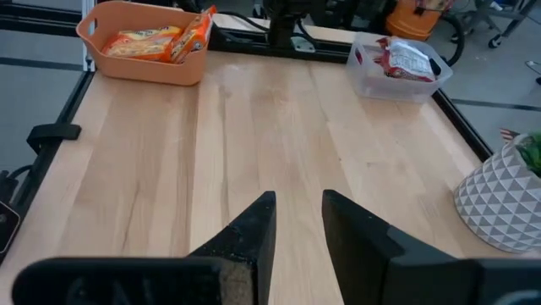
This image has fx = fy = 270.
Relative to the hand, does the potted plant at column 499, row 193 fall on the left or right? -> right
How much more forward travel do the fingers need to be level with the potted plant at column 499, row 193? -> about 22.6 cm
